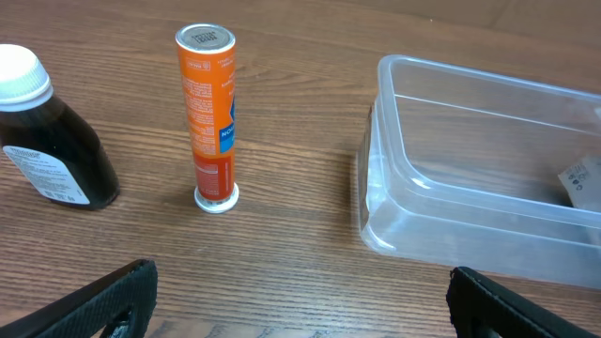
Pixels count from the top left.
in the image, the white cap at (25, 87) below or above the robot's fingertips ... above
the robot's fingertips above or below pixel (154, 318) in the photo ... above
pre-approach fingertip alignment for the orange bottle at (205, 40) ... left 0.044m; up 0.064m
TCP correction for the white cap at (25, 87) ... left 0.136m; up 0.043m
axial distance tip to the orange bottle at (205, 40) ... 0.082m
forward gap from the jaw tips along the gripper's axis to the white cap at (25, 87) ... 0.081m
